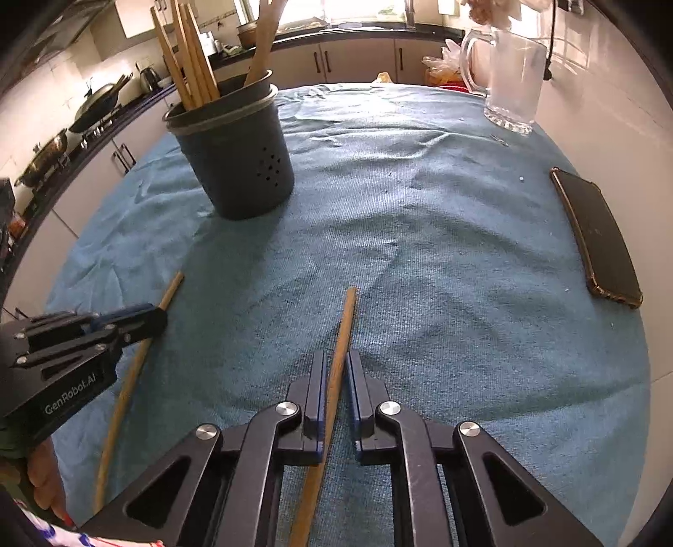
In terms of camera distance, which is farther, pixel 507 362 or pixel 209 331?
pixel 209 331

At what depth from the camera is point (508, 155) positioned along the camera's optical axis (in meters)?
0.204

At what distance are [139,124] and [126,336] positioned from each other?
1244 millimetres

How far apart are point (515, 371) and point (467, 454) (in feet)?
0.277

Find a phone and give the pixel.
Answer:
[597,236]

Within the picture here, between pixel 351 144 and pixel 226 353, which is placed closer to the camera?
pixel 226 353

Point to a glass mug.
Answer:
(513, 76)

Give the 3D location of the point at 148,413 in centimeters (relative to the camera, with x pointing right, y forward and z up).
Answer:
(-12.0, 12.2, -8.0)

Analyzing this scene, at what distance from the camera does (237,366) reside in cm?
13.4

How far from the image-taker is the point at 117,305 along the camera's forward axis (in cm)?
17.1

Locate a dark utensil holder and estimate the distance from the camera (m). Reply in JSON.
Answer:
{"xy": [240, 168], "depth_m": 0.153}

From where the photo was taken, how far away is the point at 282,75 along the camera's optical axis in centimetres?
100.6

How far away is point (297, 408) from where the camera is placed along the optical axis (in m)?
0.078

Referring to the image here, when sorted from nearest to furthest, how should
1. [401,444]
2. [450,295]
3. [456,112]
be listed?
[401,444] < [450,295] < [456,112]

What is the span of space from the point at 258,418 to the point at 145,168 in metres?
0.447

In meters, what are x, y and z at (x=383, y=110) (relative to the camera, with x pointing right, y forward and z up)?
(0.068, 0.274, 0.236)

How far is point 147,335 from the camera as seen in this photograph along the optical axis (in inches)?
5.28

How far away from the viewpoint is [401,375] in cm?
12.1

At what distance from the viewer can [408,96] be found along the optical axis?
301 mm

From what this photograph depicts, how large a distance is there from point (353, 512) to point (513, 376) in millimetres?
107
